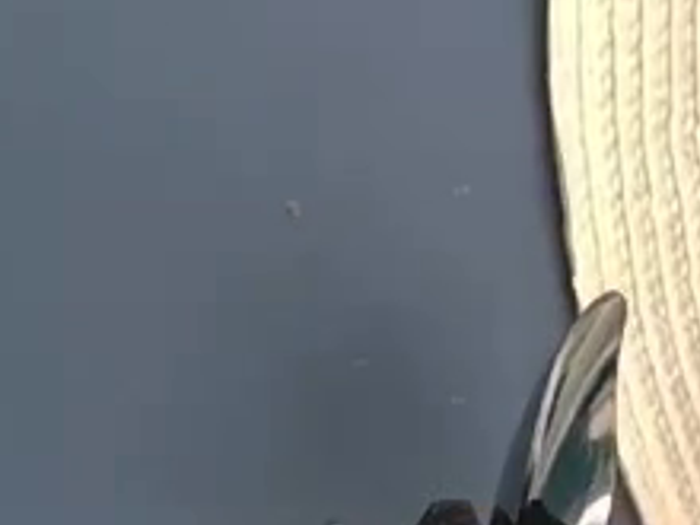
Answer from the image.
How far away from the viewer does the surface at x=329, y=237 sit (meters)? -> 0.132
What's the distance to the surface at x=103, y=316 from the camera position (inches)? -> 4.6
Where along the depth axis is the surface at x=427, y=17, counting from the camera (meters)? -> 0.138
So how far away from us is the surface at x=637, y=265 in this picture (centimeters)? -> 15.3
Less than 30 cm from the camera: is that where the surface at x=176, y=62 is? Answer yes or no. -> Yes.
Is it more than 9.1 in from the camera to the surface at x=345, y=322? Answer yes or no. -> No.
